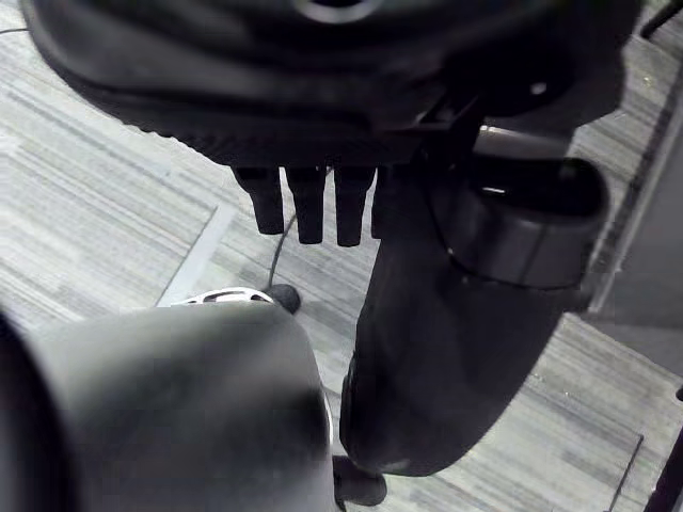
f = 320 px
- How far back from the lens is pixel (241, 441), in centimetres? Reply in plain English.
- The distance between the lens and pixel (241, 441) is 8.5 centimetres.
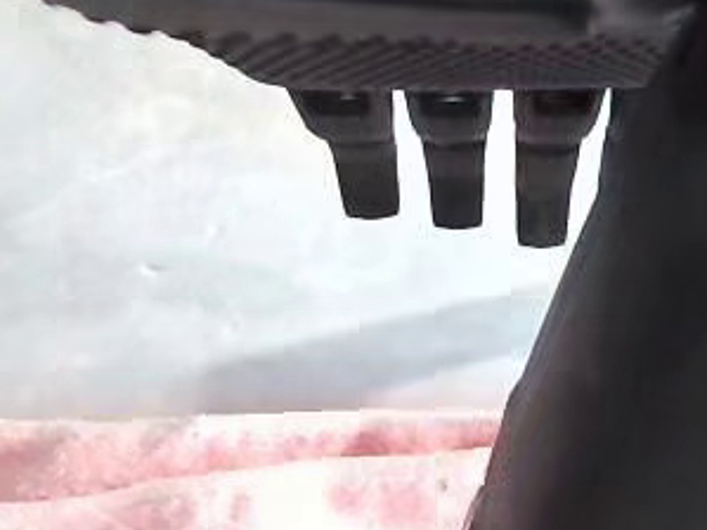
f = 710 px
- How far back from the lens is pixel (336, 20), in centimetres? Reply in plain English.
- The distance between the lens and pixel (336, 20) is 6.4 centimetres.
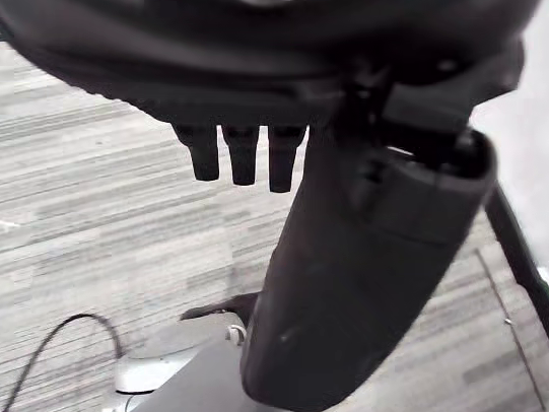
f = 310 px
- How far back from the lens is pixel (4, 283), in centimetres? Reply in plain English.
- The distance between the lens and pixel (4, 283) is 53.6 centimetres.
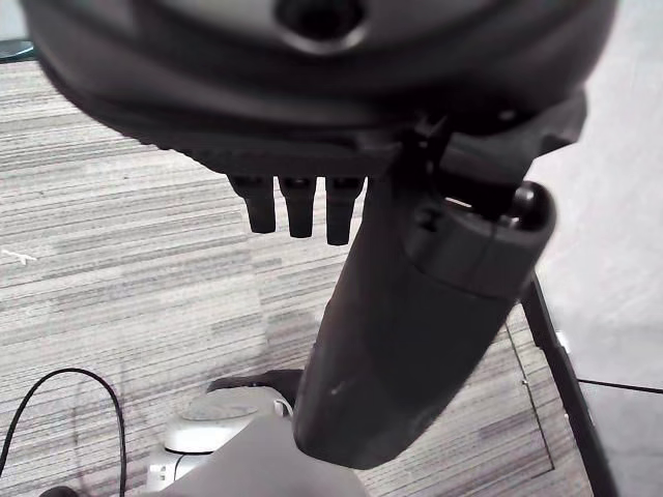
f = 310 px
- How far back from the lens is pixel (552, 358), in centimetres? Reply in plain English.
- The distance between the lens and pixel (552, 358) is 65.4 centimetres.
